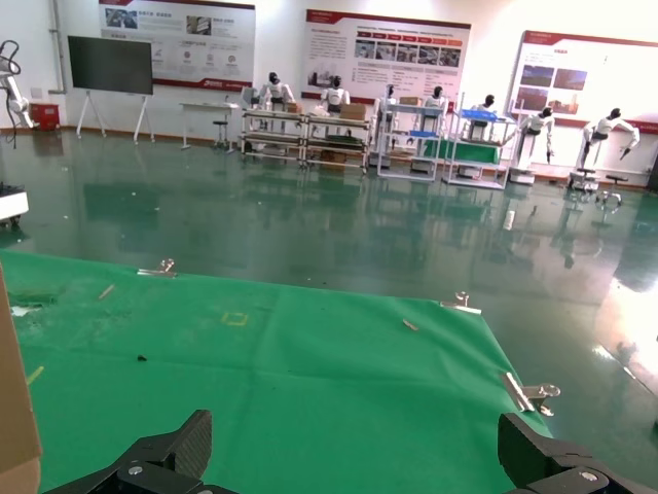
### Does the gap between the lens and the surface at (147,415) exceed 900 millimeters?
nope

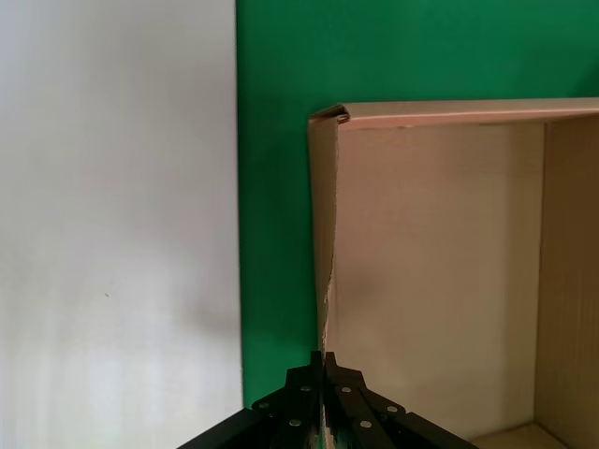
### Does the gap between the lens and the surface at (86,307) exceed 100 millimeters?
yep

